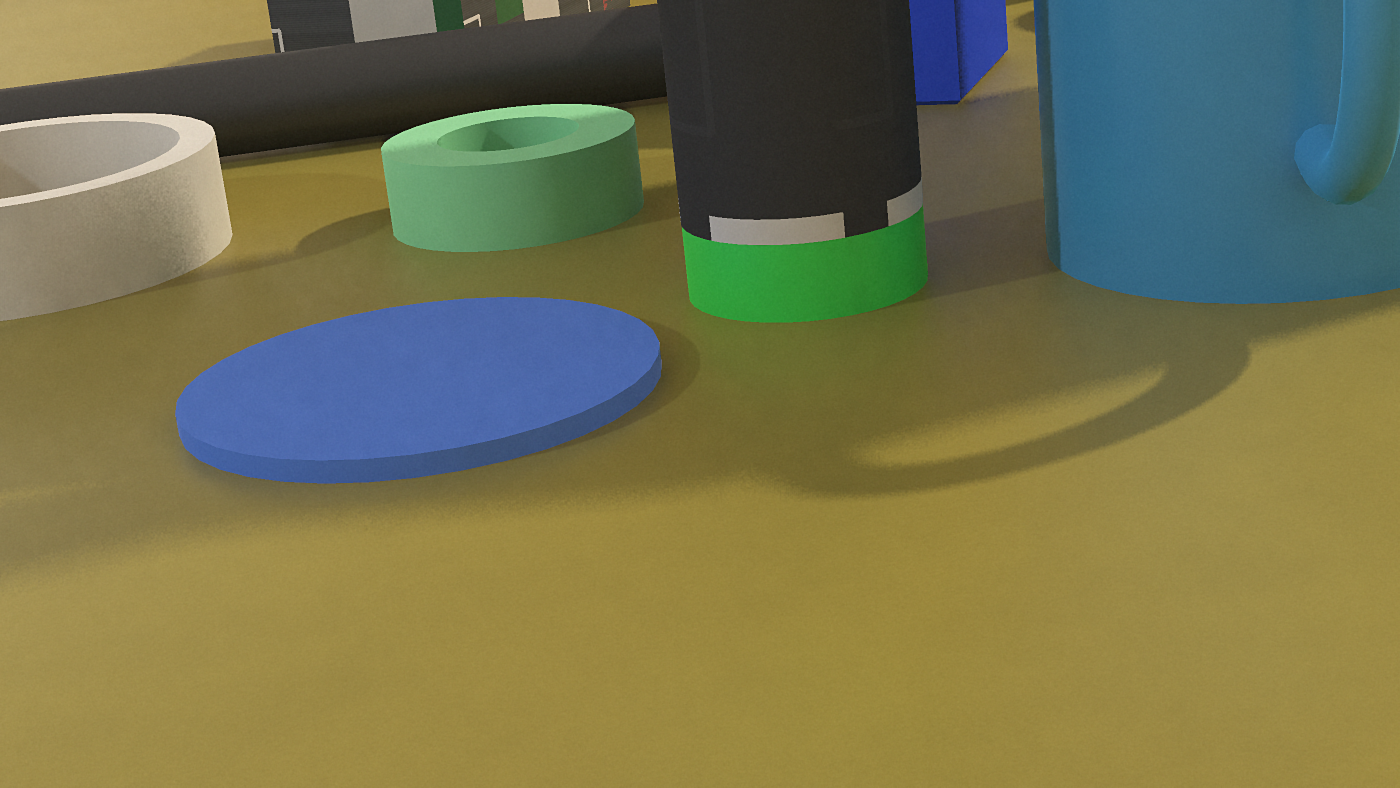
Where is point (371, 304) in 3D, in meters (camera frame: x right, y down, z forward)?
(-0.066, -0.018, 0.466)

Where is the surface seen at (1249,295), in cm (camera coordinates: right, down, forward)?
(9.8, -1.7, 40.9)

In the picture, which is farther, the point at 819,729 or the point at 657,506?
the point at 657,506

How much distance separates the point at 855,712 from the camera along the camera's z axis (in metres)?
0.278

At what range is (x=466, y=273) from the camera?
0.480 meters

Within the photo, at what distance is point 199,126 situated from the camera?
1.746 ft

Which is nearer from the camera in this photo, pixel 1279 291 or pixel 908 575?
pixel 908 575

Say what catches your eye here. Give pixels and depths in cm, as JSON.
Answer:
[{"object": "coaster", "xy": [418, 390], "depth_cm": 39.8}]

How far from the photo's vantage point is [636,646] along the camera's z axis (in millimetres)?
302

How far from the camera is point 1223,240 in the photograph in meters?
0.407

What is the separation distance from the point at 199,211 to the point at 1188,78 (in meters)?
0.223

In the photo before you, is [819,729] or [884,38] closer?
[819,729]

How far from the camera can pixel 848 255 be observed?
423 millimetres

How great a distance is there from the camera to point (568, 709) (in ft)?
0.940

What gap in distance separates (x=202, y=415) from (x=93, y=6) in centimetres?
54.3

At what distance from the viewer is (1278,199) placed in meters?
0.402

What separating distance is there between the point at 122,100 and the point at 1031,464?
326 millimetres

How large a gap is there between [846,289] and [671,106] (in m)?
0.047
